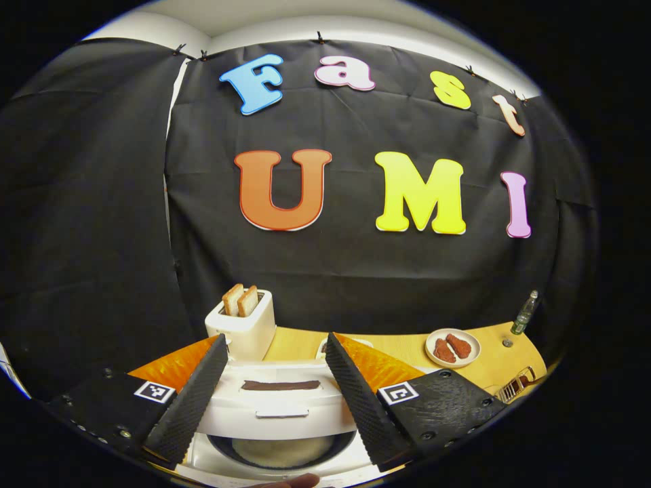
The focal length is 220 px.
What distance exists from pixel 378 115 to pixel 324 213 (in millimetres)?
467

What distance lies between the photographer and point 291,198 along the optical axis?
27.23 inches

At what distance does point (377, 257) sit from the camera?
2.381ft

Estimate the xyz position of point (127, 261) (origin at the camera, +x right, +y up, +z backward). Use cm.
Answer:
(-63.5, -6.8, -48.4)

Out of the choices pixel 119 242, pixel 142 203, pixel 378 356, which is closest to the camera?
pixel 378 356

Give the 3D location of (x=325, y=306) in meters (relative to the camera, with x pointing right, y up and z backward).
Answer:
(0.007, -0.252, -0.749)

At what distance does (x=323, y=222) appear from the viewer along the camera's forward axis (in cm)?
70.4

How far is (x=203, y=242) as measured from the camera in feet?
2.245

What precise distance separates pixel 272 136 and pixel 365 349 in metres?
0.754

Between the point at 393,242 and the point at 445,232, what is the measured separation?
0.707 ft

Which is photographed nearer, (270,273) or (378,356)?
(378,356)

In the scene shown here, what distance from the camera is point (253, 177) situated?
0.673 m

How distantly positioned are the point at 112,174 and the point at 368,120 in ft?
2.927

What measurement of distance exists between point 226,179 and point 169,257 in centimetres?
39.4

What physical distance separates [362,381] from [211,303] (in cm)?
83.4

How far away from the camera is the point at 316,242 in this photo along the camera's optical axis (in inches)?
28.10

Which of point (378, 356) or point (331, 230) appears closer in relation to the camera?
point (378, 356)

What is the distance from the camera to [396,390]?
71mm

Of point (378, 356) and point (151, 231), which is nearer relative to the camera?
point (378, 356)

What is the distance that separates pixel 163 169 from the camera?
0.577 metres

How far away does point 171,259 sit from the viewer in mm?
657

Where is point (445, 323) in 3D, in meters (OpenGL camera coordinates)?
(0.529, -0.372, -0.767)

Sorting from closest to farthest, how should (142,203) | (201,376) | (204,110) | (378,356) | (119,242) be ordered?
(201,376) < (378,356) < (119,242) < (142,203) < (204,110)
